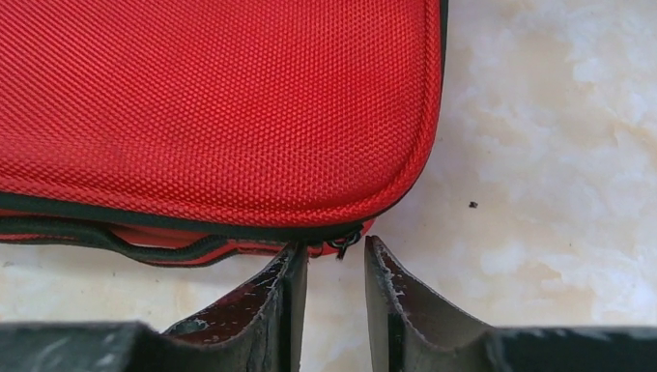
(1) Depth of pixel (606, 269) from the viewer?
A: 34 centimetres
B: 21 centimetres
C: 54 centimetres
Solution: B
(2) What is the true 3D distance from pixel (606, 269) to pixel (215, 13)?
A: 22 centimetres
B: 45 centimetres
Solution: A
(3) Where along the depth axis is pixel (390, 329), counting from the camera?
A: 30 centimetres
B: 20 centimetres
C: 8 centimetres
D: 13 centimetres
Solution: C
(4) What's the distance to pixel (453, 257) from the camera position?
A: 12 centimetres
B: 21 centimetres
Solution: B
(5) Could you estimate how far pixel (153, 96) is from the camera?
A: 17 centimetres
B: 26 centimetres
C: 12 centimetres
D: 39 centimetres
Solution: C
